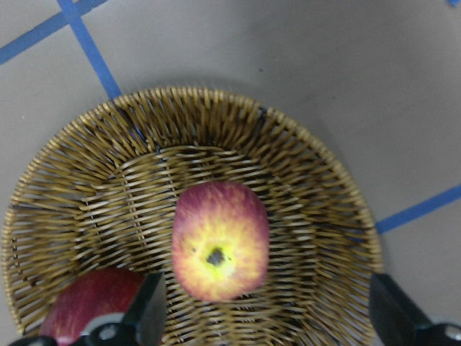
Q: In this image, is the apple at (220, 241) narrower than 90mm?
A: Yes
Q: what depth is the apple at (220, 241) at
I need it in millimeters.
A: Roughly 179mm.
